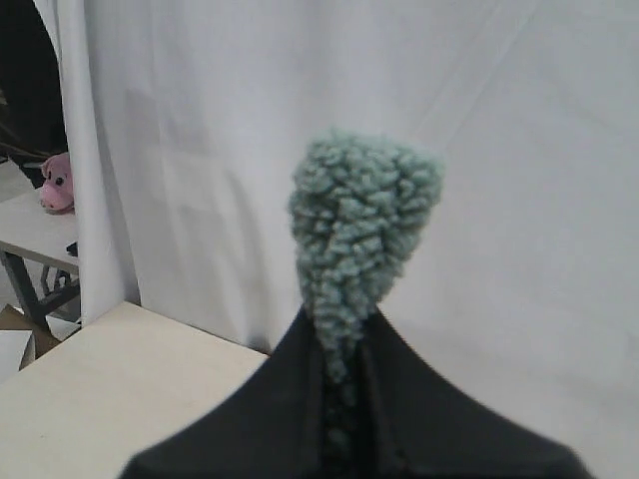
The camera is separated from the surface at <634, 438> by 19.2 in.
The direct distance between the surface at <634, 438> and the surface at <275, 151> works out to 18.3 in.
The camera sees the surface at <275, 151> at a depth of 21.2 in.
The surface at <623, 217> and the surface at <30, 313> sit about 46.5 in from each other.
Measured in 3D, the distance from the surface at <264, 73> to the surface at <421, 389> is 18.5 in.
